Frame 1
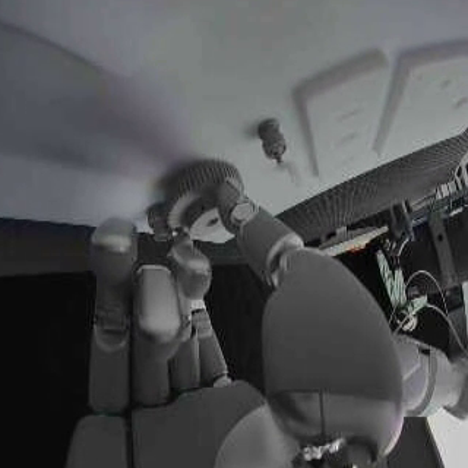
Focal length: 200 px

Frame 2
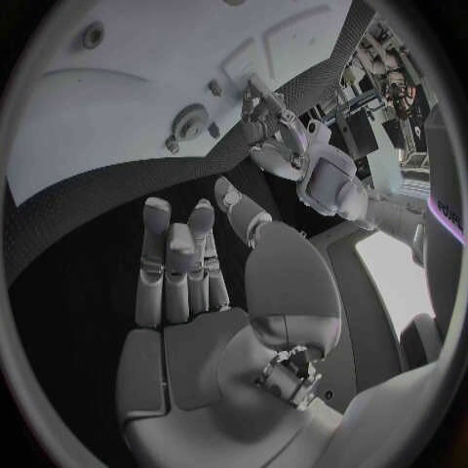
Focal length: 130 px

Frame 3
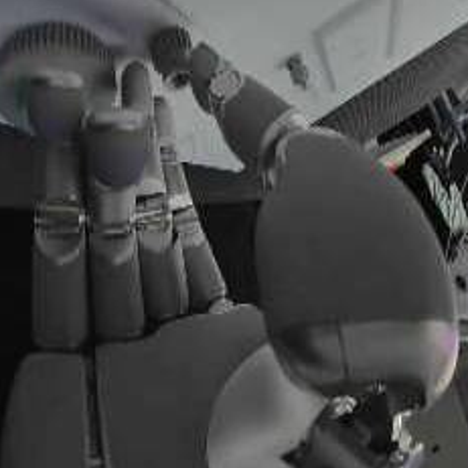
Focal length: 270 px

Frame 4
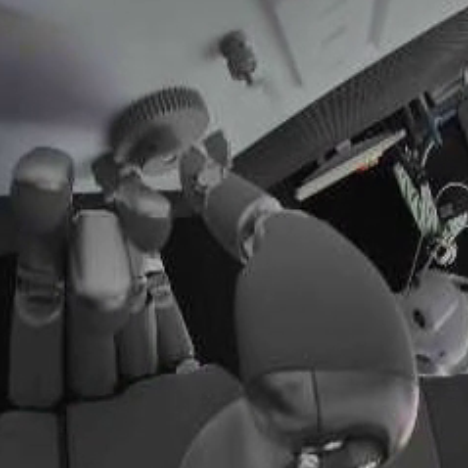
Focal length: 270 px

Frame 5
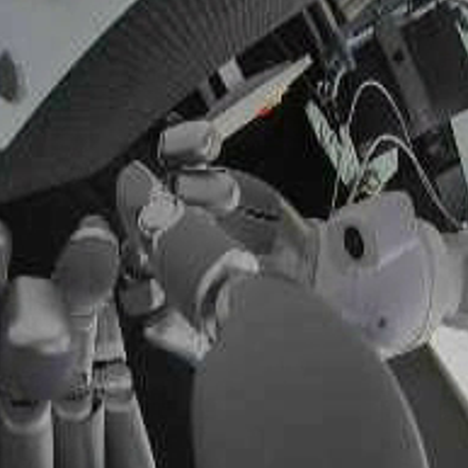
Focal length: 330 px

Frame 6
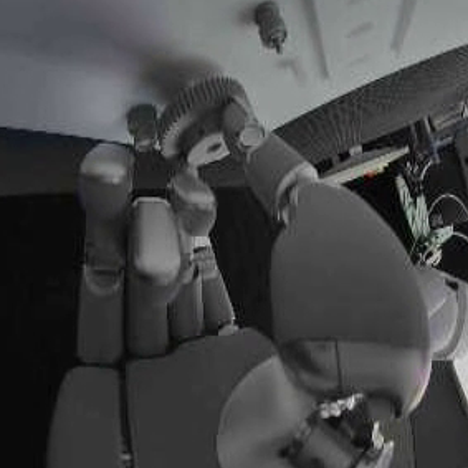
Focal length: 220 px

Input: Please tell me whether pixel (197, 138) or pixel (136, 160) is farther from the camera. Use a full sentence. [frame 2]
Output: Between pixel (197, 138) and pixel (136, 160), the more distant from the lens is pixel (197, 138).
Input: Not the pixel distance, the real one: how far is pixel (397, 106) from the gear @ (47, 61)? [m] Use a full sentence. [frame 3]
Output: The straight-line distance between pixel (397, 106) and the gear @ (47, 61) is 0.554 m.
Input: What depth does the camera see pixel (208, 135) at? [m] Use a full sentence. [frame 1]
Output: Pixel (208, 135) is at a depth of 0.106 m.
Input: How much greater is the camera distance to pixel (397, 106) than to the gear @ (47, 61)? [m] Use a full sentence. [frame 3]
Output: The front-to-back separation from the gear @ (47, 61) back to pixel (397, 106) is 0.363 m.
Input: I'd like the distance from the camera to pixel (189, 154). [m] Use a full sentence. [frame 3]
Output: The image puts pixel (189, 154) at a depth of 0.259 m.
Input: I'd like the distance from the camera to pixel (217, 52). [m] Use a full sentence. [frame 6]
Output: Relative to the camera, pixel (217, 52) sits at a depth of 0.108 m.
